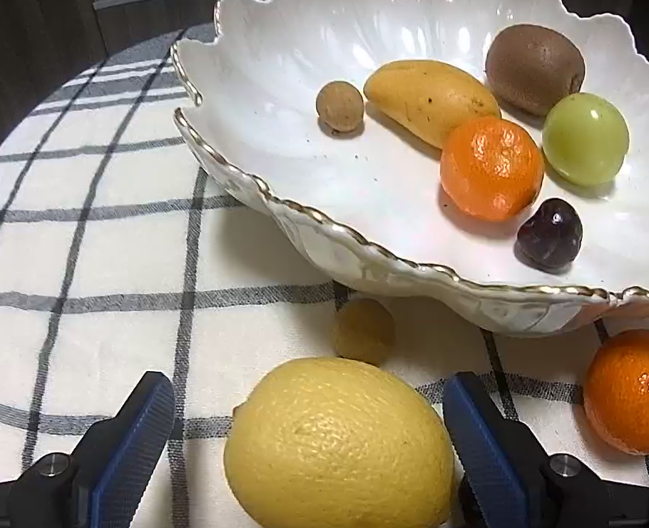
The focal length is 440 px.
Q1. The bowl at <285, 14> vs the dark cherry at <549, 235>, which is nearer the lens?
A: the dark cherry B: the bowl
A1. A

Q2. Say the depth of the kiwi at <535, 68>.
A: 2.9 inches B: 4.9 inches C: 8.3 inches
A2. C

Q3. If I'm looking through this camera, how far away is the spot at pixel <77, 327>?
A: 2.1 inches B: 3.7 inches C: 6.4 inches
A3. C

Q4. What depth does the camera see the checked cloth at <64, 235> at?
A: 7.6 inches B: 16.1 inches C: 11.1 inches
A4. A

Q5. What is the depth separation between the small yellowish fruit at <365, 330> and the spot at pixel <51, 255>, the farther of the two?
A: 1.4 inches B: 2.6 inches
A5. A

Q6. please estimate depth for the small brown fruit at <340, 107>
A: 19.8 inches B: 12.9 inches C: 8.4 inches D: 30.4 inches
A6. C

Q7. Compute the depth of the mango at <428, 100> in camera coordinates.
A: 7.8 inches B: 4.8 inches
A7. A

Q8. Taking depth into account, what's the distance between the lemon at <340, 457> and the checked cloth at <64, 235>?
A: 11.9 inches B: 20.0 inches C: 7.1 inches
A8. C

